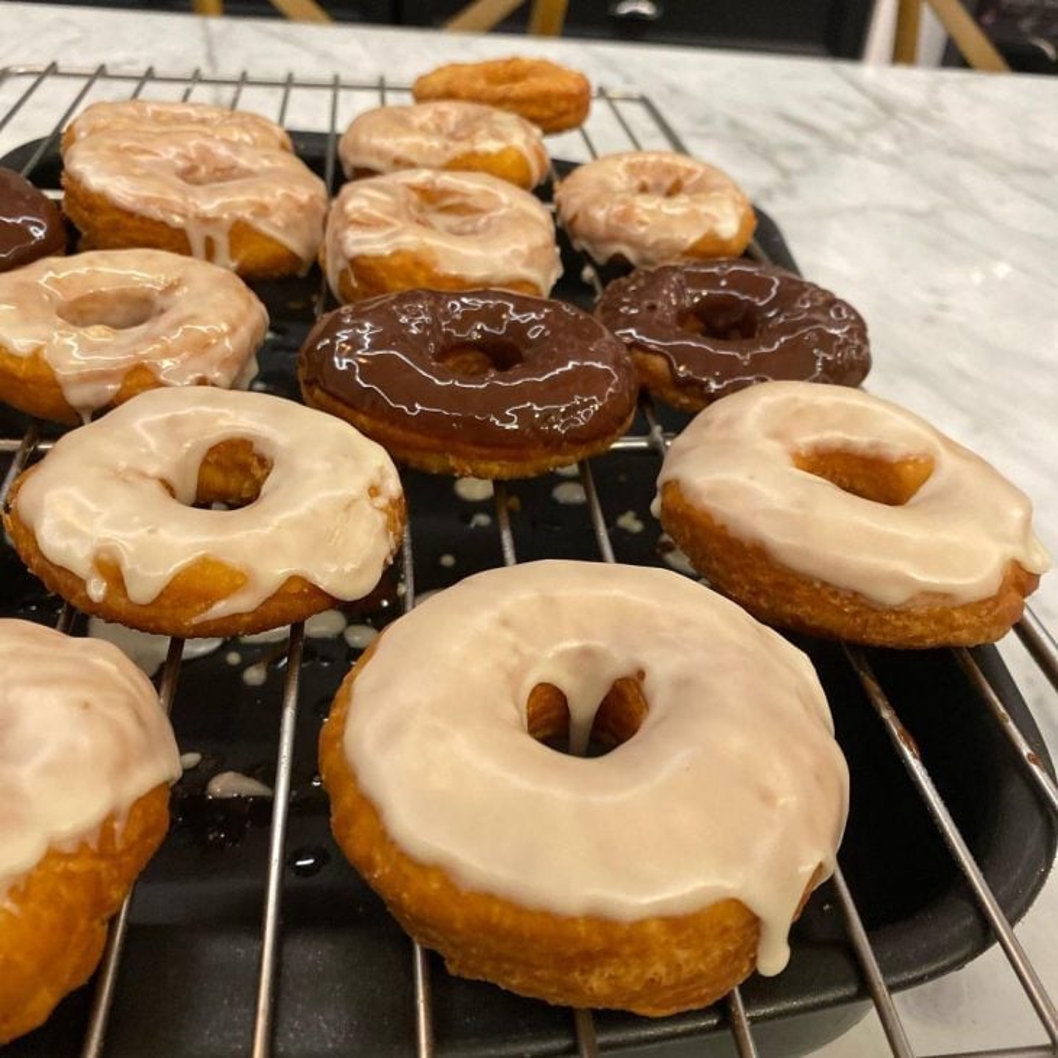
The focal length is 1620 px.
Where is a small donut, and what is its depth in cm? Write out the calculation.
Position in the image: (599, 826)
Edge pixels: (329, 718), (834, 844)
Size in the image = sqrt((834 - 329)**2 + (844 - 718)**2) = 520 px
True size ~ 8.8 cm
Depth = focal length * true size / size in the image = 1620 * 8.8 / 520 = 27.4 cm
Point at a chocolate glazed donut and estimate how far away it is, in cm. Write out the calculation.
Position in the image: (473, 380)
Edge pixels: (299, 360), (635, 397)
Size in the image = sqrt((635 - 299)**2 + (397 - 360)**2) = 338 px
True size ~ 7.9 cm
Depth = focal length * true size / size in the image = 1620 * 7.9 / 338 = 37.9 cm
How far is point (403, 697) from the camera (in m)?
0.285
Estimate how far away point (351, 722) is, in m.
0.286
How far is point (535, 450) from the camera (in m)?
0.373
